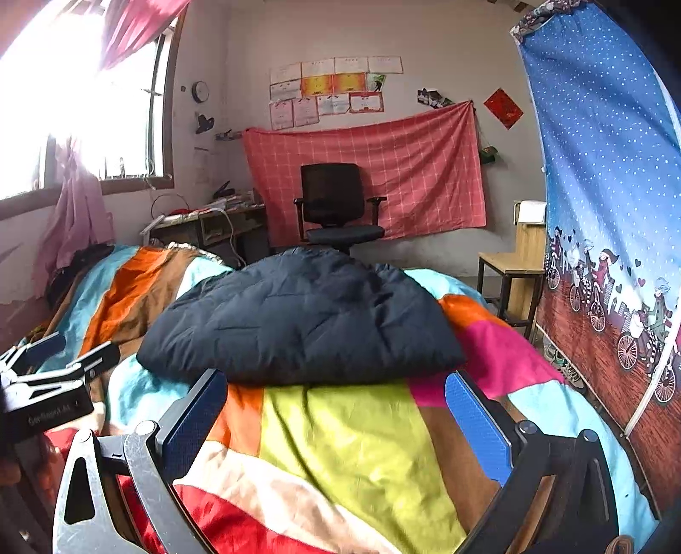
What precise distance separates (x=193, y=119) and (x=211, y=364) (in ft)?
6.146

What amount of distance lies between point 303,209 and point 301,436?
171.8 cm

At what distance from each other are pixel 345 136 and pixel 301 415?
199.2 centimetres

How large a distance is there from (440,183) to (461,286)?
60.01 inches

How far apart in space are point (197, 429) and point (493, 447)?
0.105 metres

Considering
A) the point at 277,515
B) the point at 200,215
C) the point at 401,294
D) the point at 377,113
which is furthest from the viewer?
the point at 377,113

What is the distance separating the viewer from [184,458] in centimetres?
6.5

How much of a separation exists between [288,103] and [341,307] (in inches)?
83.94

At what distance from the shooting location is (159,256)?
0.842 m

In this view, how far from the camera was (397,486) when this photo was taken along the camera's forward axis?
0.196m

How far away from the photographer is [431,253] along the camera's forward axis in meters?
2.046

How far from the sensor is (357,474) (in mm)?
217

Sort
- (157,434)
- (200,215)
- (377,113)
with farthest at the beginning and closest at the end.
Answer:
(377,113) > (200,215) > (157,434)

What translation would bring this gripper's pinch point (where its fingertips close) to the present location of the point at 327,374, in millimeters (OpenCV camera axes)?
(-14, 61, 188)

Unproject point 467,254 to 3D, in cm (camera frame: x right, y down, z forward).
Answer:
(110.2, -36.2, 200.2)

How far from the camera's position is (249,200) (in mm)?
1822

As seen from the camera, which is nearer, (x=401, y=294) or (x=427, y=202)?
(x=401, y=294)

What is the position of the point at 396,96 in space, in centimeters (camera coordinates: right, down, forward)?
(47.1, -160.4, 159.7)

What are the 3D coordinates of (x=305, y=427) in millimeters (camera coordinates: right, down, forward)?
(-38, 153, 277)

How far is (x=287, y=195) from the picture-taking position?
6.236 feet

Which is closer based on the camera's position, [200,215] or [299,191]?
[200,215]

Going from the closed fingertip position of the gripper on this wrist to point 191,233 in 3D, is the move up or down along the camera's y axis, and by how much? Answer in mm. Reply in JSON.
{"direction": "up", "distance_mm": 330}

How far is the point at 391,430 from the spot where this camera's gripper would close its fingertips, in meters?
0.179

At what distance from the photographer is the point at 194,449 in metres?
0.072

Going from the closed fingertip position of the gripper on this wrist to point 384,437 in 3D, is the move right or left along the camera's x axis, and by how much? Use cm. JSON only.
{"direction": "right", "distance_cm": 4.9}

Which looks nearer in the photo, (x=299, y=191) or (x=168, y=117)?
(x=168, y=117)

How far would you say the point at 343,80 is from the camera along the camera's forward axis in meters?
1.575
